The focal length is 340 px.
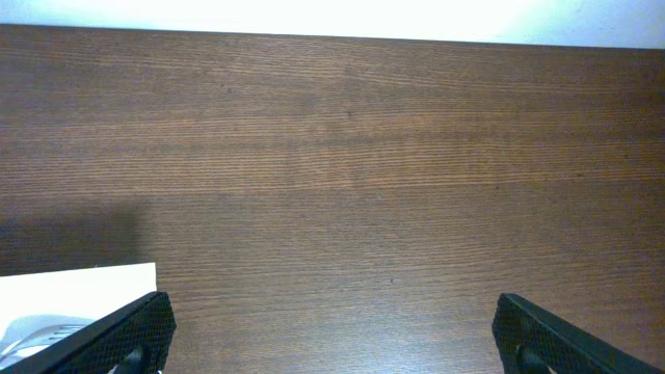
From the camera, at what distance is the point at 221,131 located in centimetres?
30.2

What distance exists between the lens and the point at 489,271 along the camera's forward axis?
32.0 cm

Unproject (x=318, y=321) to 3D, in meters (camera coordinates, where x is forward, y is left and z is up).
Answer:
(0.291, 0.009, -0.117)

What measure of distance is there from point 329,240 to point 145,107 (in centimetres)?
20.0

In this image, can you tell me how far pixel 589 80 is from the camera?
370mm

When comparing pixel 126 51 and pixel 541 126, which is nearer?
pixel 126 51

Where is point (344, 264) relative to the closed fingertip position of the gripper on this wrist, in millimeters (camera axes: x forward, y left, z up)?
(206, -14, -35)

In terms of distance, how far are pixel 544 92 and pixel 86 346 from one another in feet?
1.396

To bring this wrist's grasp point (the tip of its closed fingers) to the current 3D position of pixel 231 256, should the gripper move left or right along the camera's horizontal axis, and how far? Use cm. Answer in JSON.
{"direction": "left", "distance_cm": 8.4}

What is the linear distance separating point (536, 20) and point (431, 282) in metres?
0.266

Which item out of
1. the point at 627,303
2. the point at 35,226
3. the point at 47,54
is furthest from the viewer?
the point at 627,303

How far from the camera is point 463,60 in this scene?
0.349m

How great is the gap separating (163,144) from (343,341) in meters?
0.231

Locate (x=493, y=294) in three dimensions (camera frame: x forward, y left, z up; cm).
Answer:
(31.7, -15.5, -10.3)

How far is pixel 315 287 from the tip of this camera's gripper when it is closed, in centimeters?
20.7

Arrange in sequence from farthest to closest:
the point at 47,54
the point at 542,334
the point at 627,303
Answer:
the point at 627,303
the point at 47,54
the point at 542,334

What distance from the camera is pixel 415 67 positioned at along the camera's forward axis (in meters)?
0.339

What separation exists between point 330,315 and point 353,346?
33mm

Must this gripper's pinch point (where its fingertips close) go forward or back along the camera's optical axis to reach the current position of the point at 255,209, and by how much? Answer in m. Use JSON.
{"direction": "forward", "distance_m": 0.202}

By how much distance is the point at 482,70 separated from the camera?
1.151 feet

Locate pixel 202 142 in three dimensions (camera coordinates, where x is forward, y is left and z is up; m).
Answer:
(0.298, 0.113, 0.038)

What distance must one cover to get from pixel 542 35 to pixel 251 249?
1.190 ft

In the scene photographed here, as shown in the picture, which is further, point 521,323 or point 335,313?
point 335,313

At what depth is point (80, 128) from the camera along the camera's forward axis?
0.934 feet

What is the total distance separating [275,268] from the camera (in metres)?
0.292

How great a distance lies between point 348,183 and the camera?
0.312 metres
